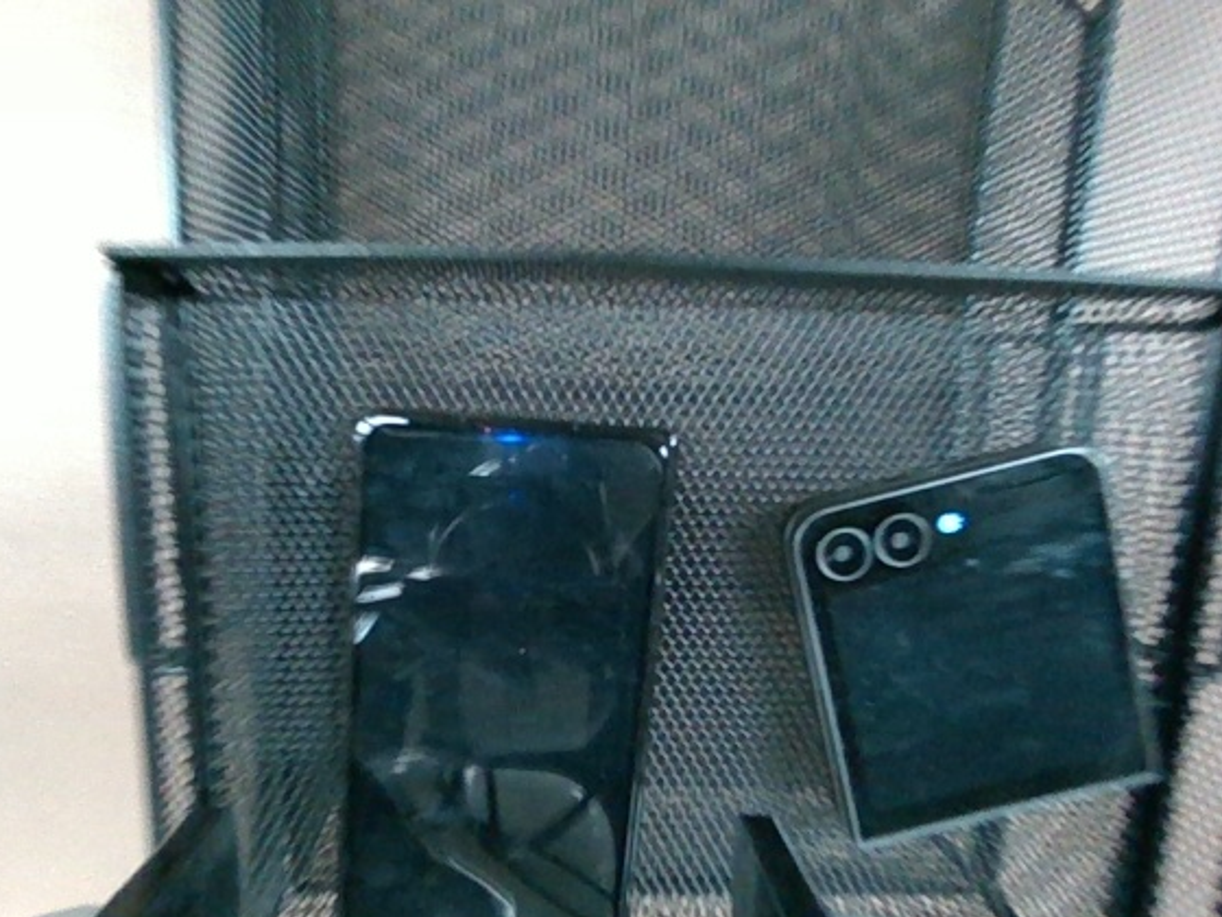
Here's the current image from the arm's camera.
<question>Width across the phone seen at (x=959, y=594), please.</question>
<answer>0.073 meters</answer>
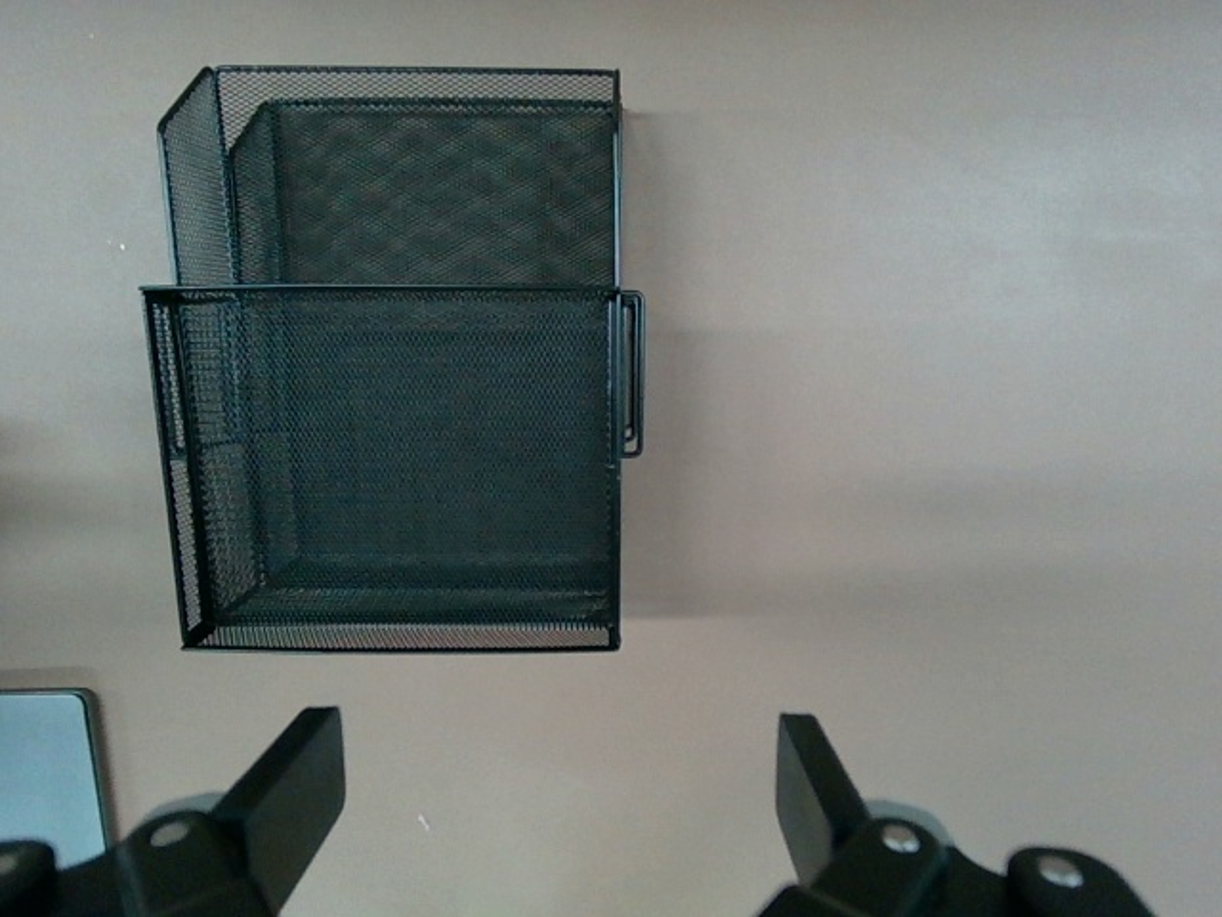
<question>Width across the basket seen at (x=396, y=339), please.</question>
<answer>0.266 meters</answer>
